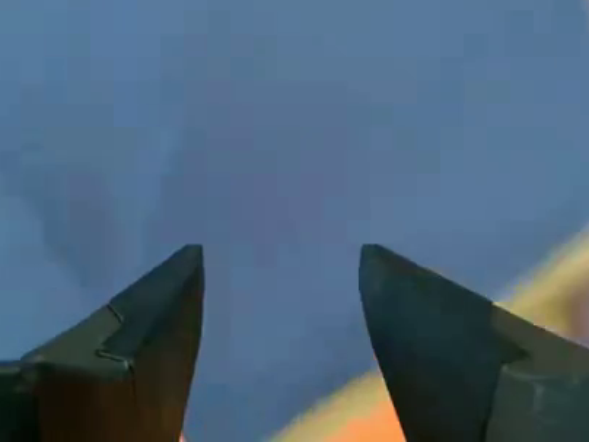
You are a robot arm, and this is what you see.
> how far should the hand go to the side and up or down to be in front of the blue sheet at 76,92
Give it in centimetres.
left by 6.1 cm, up by 3.1 cm
> Say the depth of the blue sheet at 76,92. Give it in centimetres.
15.1 cm
